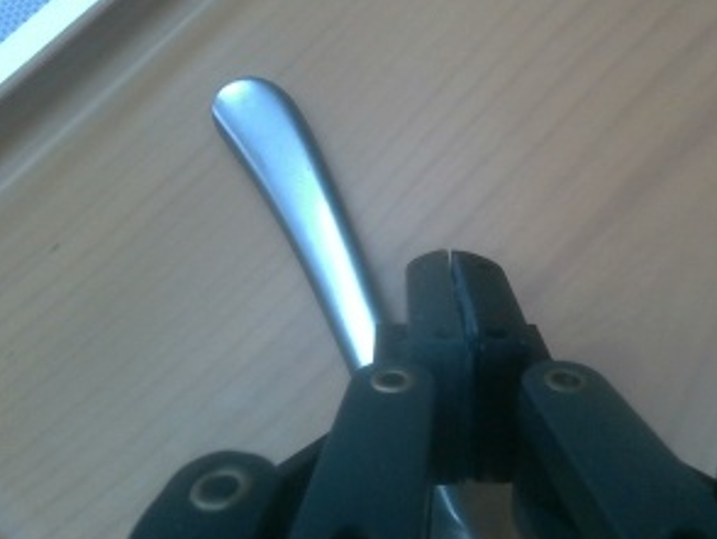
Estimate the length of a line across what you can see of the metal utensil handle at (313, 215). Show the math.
True size ≈ 1.4 cm
Endpoints: (286, 231), (339, 201)
Size in pixels = √((339 − 286)² + (231 − 201)²) = 61 px
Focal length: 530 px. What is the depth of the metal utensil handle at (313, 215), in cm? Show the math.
Distance from the camera = focal length × true size / size in pixels = 530 × 1.4 / 61 = 12.2 cm
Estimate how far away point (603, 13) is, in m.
0.14
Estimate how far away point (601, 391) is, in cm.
6.9
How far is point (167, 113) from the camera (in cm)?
12.8
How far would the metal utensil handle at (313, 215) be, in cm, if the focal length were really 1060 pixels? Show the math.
Distance from the camera = focal length × true size / size in pixels = 1060 × 1.4 / 61 = 24.3 cm
